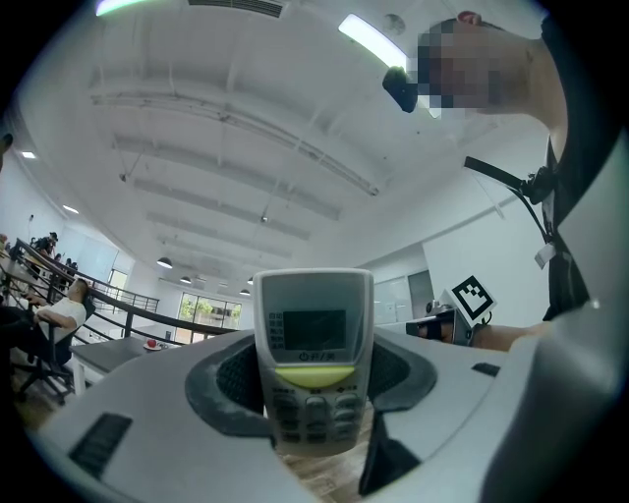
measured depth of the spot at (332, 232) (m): 4.04
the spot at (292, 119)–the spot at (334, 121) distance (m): 0.63
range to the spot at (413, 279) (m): 3.78
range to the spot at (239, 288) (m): 7.55
